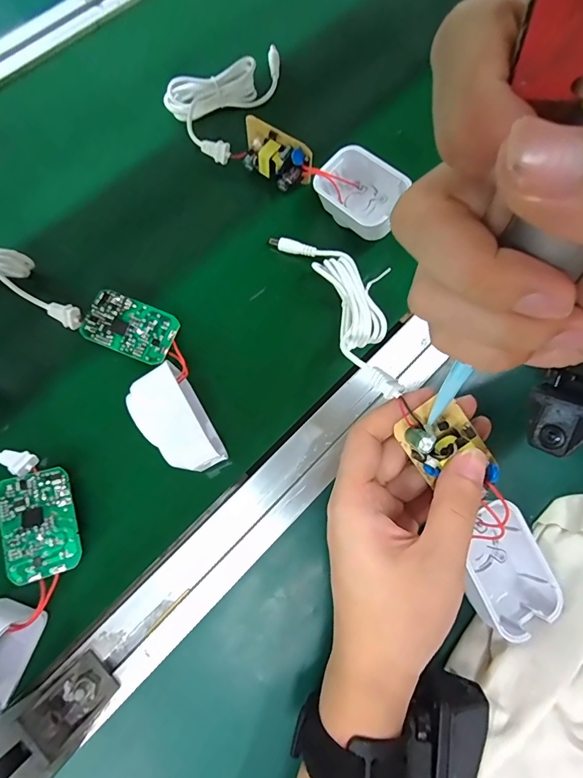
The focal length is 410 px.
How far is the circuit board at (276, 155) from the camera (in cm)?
32.3
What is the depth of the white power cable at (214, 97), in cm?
35.2
